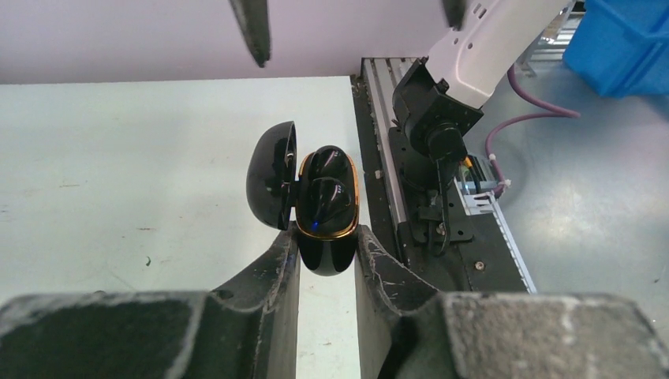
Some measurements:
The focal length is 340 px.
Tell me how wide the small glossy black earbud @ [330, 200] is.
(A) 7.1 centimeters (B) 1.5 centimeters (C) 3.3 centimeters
B
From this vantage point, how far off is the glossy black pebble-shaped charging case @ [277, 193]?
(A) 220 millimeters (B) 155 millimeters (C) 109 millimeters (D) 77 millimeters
C
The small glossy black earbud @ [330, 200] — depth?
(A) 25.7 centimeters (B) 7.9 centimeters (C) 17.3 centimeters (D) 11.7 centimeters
D
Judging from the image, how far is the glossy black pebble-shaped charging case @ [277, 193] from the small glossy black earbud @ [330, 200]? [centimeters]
1.9 centimeters
